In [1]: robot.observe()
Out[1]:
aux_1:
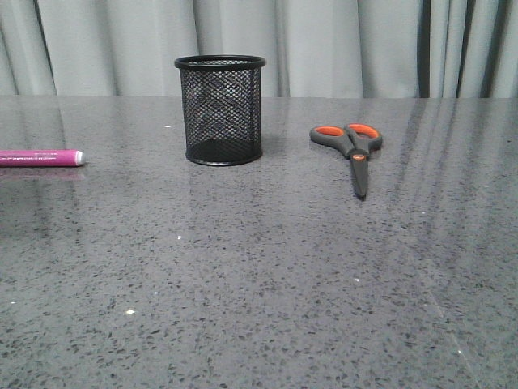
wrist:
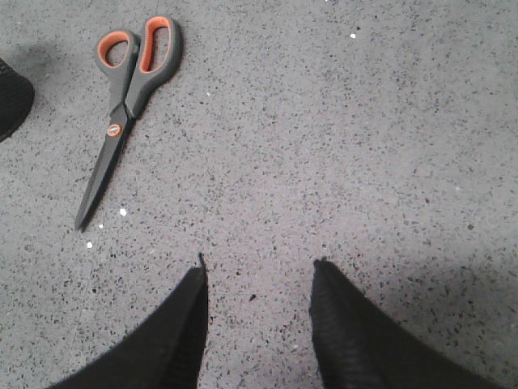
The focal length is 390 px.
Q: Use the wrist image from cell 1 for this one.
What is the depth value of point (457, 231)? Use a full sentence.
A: Point (457, 231) lies at roughly 9.0 inches from the camera.
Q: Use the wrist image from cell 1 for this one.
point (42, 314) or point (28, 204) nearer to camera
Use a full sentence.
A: Between point (42, 314) and point (28, 204), the lens is nearest to point (42, 314).
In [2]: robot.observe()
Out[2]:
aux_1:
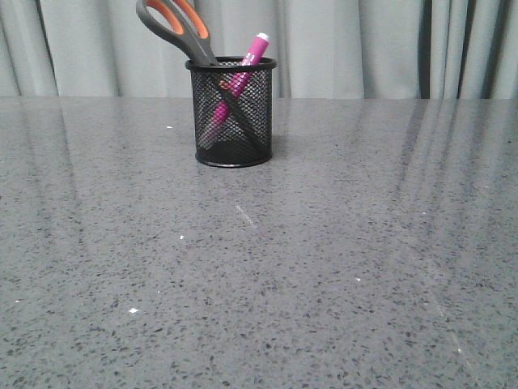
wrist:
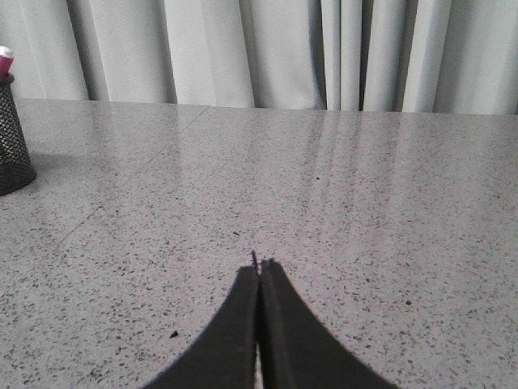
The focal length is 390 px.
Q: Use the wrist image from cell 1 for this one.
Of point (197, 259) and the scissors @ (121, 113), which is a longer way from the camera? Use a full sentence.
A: Given point (197, 259) and the scissors @ (121, 113), the farther one from the lens is the scissors @ (121, 113).
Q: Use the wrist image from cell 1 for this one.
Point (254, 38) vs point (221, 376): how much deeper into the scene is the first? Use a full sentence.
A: Measured from the camera, point (254, 38) sits behind point (221, 376) by 4.3 inches.
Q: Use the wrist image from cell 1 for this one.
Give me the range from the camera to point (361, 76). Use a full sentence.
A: The distance between the lens and point (361, 76) is 11.4 inches.
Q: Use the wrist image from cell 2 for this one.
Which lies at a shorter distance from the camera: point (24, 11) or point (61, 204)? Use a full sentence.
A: Measured from the camera, the closer of point (24, 11) and point (61, 204) is point (61, 204).
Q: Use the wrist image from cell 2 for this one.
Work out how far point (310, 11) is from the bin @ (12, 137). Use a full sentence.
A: The distance of point (310, 11) from the bin @ (12, 137) is about 17.3 inches.
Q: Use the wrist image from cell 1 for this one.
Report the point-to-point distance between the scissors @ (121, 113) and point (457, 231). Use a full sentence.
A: Point (457, 231) lies at a distance from the scissors @ (121, 113) of about 9.9 inches.
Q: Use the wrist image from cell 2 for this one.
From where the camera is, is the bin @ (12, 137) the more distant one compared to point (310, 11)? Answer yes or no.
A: no
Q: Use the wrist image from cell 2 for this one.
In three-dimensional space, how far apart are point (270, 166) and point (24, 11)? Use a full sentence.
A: The estimated distance from point (24, 11) to point (270, 166) is 19.7 inches.
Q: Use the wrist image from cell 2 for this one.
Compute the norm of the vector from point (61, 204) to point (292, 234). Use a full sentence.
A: The vector from point (61, 204) to point (292, 234) has a length of 7.8 inches.
